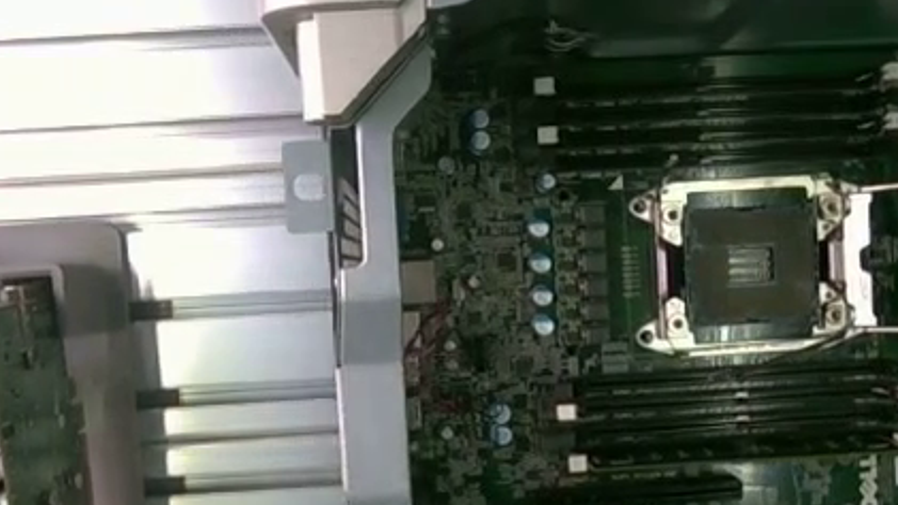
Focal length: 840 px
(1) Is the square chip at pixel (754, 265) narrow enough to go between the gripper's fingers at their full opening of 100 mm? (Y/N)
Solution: Y
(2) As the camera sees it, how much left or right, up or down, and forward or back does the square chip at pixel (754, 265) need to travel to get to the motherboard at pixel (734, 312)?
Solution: left 8 mm, down 20 mm and forward 0 mm
